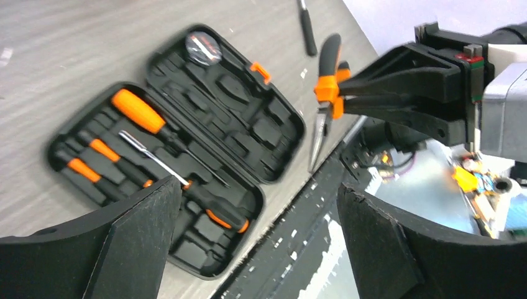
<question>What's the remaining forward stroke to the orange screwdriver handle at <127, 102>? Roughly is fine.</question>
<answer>approx. 17 centimeters</answer>
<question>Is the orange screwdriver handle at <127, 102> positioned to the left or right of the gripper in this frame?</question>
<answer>left</answer>
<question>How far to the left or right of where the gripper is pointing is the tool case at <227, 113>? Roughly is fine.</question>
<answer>5 centimeters to the left</answer>
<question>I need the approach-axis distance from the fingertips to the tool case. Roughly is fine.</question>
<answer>approx. 23 centimeters</answer>
